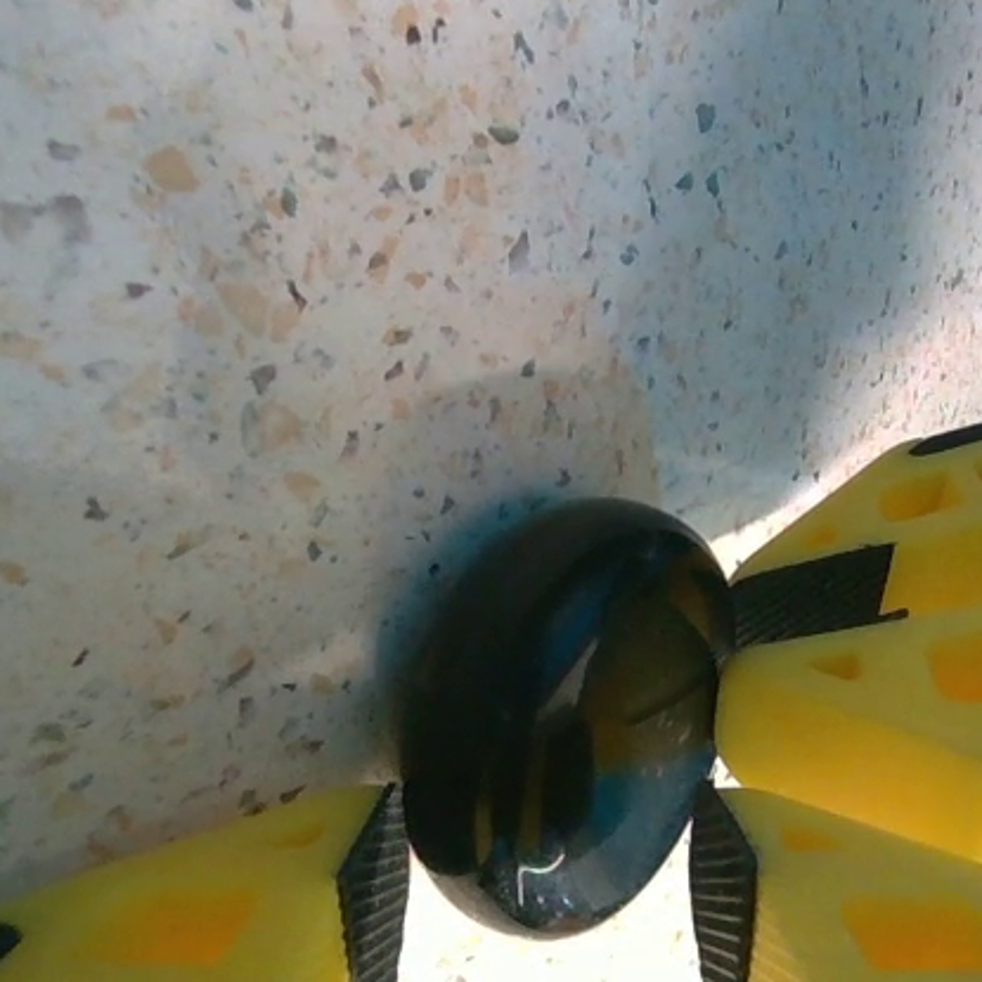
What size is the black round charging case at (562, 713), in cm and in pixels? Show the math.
Real span ≈ 4.5 cm
Opposite edges: (522, 928), (602, 500)
Apparent span = sqrt((602 - 522)^2 + (928 - 500)^2) = 435 px
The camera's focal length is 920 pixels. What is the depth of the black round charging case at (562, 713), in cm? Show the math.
Depth = focal length * real span / apparent span = 920 * 4.5 / 435 = 9.5 cm
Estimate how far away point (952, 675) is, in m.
0.098
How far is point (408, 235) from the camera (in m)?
0.087
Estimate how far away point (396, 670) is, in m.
0.098
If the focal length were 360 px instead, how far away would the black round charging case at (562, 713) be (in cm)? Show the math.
Depth = focal length * real span / apparent span = 360 * 4.5 / 435 = 3.7 cm
